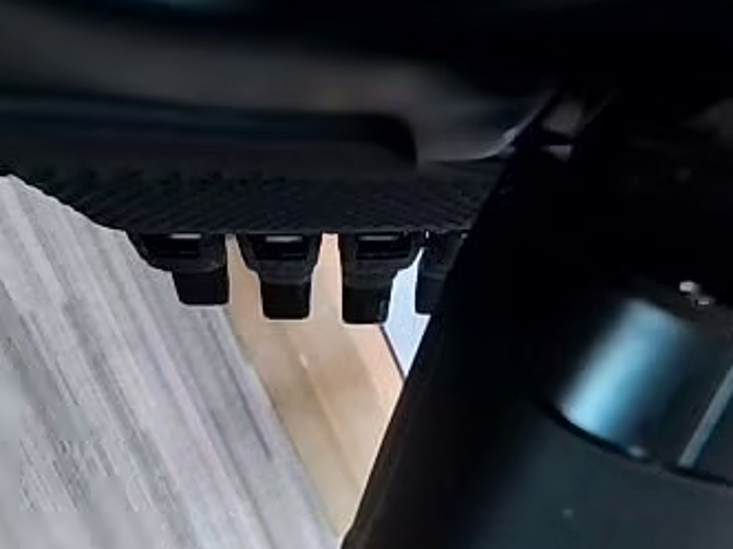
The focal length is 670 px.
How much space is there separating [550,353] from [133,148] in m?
0.04

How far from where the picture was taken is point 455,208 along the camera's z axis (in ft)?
0.27

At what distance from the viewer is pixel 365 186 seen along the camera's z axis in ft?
0.24

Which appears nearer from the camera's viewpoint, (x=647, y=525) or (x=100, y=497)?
(x=647, y=525)

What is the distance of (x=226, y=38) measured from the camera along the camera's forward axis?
0.05m

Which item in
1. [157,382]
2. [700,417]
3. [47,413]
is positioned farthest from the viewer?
[157,382]

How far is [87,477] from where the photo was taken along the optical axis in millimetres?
773

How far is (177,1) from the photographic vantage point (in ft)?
0.16

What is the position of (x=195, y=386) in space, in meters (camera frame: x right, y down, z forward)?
(-0.253, 0.168, 0.964)

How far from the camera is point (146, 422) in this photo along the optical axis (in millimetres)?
874

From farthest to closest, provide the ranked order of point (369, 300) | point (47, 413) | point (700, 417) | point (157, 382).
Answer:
point (157, 382), point (47, 413), point (369, 300), point (700, 417)

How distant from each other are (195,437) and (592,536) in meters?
0.94

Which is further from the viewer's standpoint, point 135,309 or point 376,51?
point 135,309

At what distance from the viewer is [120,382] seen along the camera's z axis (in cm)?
86.4

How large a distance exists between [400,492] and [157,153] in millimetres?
38

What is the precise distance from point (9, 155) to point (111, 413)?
84.7 centimetres

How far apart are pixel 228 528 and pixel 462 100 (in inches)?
37.98

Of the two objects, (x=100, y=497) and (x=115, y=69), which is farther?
(x=100, y=497)

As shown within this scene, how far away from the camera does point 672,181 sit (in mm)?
54

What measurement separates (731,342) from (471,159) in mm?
27

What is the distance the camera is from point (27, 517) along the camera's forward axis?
69.6cm

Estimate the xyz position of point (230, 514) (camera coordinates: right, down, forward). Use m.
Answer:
(-0.197, 0.350, 0.928)

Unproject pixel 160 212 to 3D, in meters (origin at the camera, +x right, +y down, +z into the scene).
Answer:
(-0.027, -0.008, 0.087)
